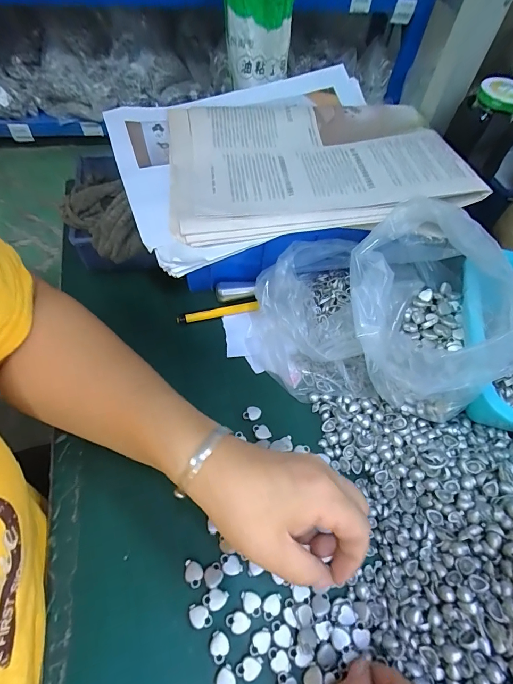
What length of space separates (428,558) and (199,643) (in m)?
0.174

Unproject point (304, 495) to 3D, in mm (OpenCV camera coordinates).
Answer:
(27, 88, 213)

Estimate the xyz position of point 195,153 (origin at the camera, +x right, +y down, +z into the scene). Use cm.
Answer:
(-6.1, -18.7, 37.2)

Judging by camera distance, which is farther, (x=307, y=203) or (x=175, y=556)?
(x=307, y=203)

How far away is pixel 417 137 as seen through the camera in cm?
37.6

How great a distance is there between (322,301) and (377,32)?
160.8 centimetres

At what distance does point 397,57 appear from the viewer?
4.733 feet

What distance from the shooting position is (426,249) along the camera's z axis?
33.0 centimetres

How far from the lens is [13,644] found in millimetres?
195

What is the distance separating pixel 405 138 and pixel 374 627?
0.429 meters

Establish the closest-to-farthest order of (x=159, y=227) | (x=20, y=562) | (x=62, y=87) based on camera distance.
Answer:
(x=20, y=562), (x=159, y=227), (x=62, y=87)

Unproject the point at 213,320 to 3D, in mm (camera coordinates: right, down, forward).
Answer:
(-46, -23, 394)

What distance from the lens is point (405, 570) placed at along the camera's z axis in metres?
0.277

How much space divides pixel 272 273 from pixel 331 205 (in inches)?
3.11

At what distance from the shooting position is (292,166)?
370 mm

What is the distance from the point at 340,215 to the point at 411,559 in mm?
281

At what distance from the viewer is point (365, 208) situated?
329mm

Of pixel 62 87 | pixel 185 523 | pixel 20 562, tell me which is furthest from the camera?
pixel 62 87

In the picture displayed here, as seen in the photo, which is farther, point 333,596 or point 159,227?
point 159,227

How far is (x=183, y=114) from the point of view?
401 millimetres

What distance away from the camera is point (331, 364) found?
0.369 metres

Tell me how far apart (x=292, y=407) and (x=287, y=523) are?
13.9cm

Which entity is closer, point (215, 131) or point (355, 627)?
point (355, 627)
